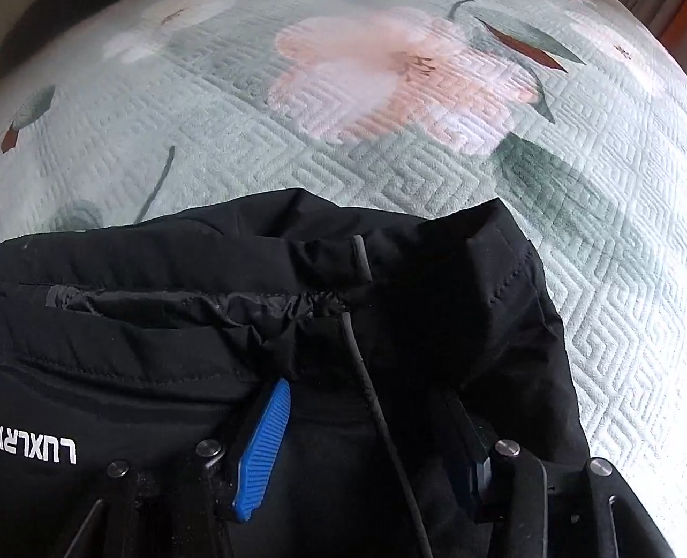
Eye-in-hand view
distance the point at x=458, y=363 and the point at x=451, y=421
(Unit: inches) Round it. Format: JSON
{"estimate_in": 1}
From the camera's point of view, is the point at x=617, y=436 more than 3 in away? Format: JSON
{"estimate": true}
What is the depth value of the point at x=113, y=195? (Unit: inches) Round it. Format: JSON
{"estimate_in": 7}
Give the depth of the point at x=458, y=363 relative to the camera. (Unit: inches) Round it. Format: JSON
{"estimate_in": 4}
Checking: how far is the point at x=113, y=195 from the point at x=250, y=445? (Unit: inches) Round it. Format: JSON
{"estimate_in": 8}
Please determine how far apart the point at x=553, y=239 and the point at x=537, y=368 are. (Unit: inches) Round it. Format: JSON
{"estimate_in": 4}
The point at x=250, y=445 is how far from the camera? (Unit: inches) Round it. Format: JSON
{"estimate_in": 3}
